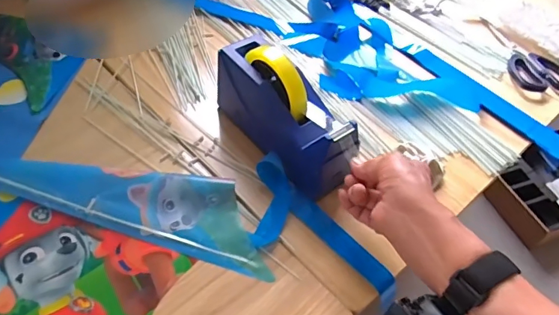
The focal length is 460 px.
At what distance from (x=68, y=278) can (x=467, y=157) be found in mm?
498

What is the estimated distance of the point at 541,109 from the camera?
685 millimetres

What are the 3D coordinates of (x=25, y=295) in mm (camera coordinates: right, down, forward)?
(-251, 136, 457)

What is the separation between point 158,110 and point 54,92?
5.67 inches

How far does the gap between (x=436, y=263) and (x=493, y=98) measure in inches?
15.77

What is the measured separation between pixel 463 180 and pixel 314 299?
0.836ft

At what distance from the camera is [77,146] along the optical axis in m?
0.575

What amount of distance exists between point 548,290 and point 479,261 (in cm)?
92.5

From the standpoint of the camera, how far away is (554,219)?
1153 millimetres

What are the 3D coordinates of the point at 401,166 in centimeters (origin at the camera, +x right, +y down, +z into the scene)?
(11.3, 0.9, 42.5)

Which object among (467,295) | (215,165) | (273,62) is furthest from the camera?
(215,165)

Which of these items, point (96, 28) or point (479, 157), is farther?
point (96, 28)

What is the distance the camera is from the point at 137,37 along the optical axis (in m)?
0.715

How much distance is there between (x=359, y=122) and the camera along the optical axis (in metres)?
0.633

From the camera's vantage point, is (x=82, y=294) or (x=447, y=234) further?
(x=82, y=294)

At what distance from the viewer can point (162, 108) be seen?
24.59 inches

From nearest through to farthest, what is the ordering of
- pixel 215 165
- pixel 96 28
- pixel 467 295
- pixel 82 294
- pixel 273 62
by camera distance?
pixel 467 295, pixel 82 294, pixel 273 62, pixel 215 165, pixel 96 28

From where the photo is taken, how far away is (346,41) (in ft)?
2.384

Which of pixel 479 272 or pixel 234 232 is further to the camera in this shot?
pixel 234 232

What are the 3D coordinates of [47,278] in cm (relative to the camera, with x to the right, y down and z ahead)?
(-23.6, 12.3, 47.0)

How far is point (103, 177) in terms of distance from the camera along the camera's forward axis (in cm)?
53.1

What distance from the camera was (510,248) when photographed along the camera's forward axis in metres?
1.125

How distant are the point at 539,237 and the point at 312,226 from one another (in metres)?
0.805
